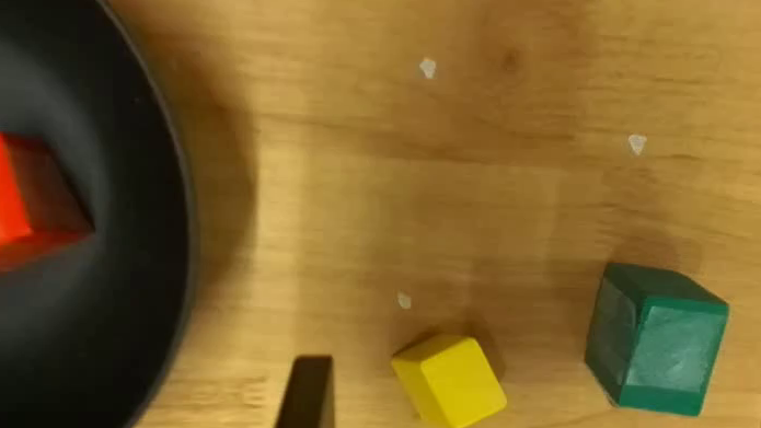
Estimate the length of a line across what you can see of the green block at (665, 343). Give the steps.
Physical size ≈ 4.4 cm
Opposite edges: (589, 327), (718, 354)
Size in pixels = √((718 − 589)² + (354 − 327)²) = 132 px
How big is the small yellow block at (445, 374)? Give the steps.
Physical size ≈ 3.4 cm
Opposite edges: (426, 335), (471, 425)
Size in pixels = √((471 − 426)² + (425 − 335)²) = 101 px
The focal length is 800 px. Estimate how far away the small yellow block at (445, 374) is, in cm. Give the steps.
Distance = focal length × physical size / size in pixels = 800 × 3.4 / 101 = 26.9 cm
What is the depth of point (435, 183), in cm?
26.3
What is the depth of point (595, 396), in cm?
28.9
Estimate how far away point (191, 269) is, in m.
0.198
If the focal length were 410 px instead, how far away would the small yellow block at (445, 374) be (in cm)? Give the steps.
Distance = focal length × physical size / size in pixels = 410 × 3.4 / 101 = 13.8 cm
